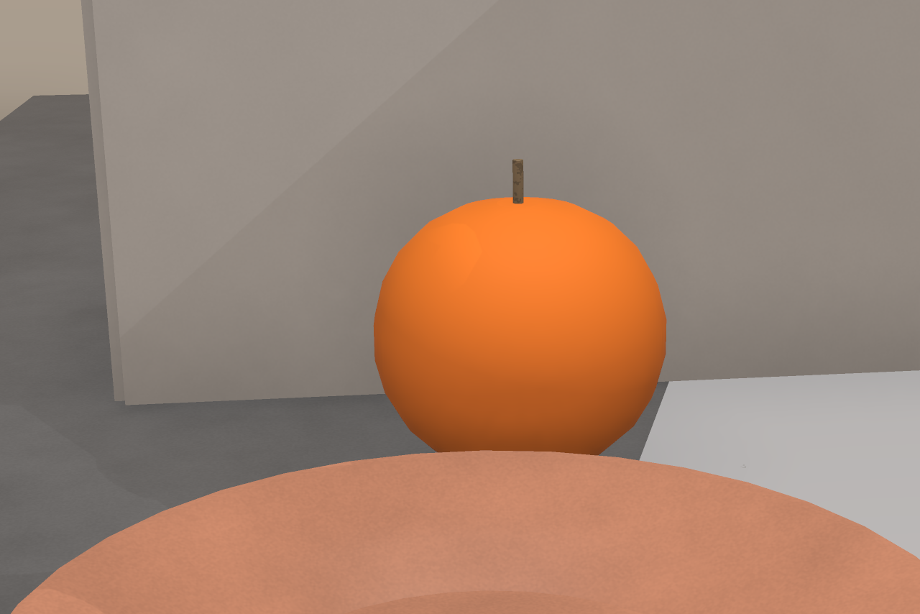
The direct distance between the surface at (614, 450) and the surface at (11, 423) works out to 0.16 m.
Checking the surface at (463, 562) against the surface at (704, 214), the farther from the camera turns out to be the surface at (704, 214).
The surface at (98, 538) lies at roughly 0.36 m from the camera.
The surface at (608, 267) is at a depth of 0.37 m.
